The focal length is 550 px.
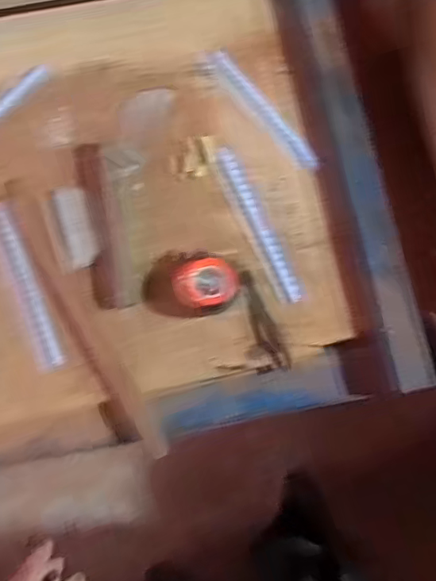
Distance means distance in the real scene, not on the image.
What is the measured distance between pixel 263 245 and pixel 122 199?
0.550 ft

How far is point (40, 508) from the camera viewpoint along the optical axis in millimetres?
1351

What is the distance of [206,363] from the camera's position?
58.6 centimetres

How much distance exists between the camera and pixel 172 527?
4.513 feet

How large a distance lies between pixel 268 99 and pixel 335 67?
0.083 meters

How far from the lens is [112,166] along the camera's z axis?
0.630 m

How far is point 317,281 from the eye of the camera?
0.595 m

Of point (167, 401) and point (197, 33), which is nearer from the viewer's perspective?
point (167, 401)

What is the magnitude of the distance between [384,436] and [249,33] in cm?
124.3

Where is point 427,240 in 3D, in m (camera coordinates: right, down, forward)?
(0.572, -0.137, 1.454)

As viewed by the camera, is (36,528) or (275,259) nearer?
(275,259)

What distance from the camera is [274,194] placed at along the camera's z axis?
24.45 inches

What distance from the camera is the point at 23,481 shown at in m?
1.346

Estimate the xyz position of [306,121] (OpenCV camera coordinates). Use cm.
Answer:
(10.1, -19.2, 61.9)

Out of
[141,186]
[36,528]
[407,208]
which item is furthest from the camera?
[407,208]

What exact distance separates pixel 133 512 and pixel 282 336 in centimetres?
98.0

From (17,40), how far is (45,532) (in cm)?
109.5

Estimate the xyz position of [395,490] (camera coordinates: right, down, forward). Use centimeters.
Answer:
(51.4, 57.8, 154.5)

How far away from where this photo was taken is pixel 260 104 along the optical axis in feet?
2.096

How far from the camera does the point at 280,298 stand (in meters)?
0.585

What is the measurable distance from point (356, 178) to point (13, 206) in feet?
1.240

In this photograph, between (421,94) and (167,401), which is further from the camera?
(421,94)

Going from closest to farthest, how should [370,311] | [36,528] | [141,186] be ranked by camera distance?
1. [370,311]
2. [141,186]
3. [36,528]
